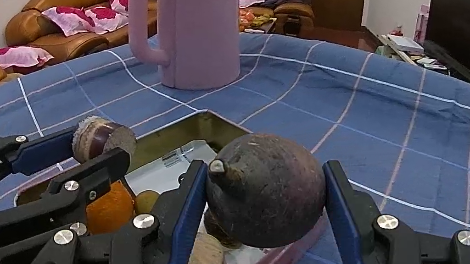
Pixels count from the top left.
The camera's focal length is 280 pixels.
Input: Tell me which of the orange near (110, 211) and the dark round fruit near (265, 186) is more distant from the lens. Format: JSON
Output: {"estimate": "orange"}
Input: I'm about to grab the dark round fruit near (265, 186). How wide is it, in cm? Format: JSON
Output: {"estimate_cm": 4.4}
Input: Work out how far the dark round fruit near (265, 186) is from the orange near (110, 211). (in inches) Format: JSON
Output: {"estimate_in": 5.4}
